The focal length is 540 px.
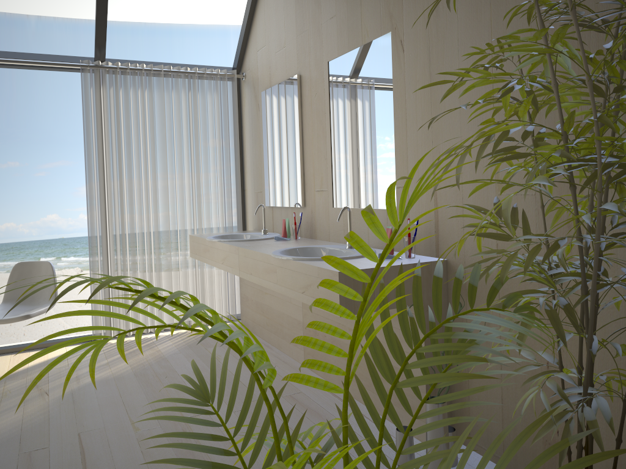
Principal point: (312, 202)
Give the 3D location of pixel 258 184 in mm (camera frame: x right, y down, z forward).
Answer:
(-437, -139, 4324)

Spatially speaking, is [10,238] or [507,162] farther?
[10,238]

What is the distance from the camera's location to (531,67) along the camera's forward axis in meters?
1.20

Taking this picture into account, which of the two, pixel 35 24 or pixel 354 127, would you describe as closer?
pixel 354 127

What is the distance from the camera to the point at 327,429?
8.07 ft

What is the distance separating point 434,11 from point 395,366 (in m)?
1.58

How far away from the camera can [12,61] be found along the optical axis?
3747 millimetres

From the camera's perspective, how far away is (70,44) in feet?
43.8

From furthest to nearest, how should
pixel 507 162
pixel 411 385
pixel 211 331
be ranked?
pixel 507 162, pixel 411 385, pixel 211 331

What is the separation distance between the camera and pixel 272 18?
392 cm

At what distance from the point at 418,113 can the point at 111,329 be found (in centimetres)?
188

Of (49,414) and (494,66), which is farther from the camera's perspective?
(49,414)

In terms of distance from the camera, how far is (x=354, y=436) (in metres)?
0.89

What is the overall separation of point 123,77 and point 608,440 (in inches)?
149

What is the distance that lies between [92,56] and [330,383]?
14487 millimetres

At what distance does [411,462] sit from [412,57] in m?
1.98

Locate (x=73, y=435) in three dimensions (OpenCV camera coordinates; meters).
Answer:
(-1.10, 1.08, 2.49)

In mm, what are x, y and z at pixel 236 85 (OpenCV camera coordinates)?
(-632, -958, 4457)

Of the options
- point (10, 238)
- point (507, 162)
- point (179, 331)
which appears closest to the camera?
point (507, 162)

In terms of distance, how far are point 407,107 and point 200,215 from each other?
234 cm

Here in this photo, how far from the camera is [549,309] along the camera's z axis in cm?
105

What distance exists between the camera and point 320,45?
10.7ft

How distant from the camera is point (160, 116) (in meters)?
4.22
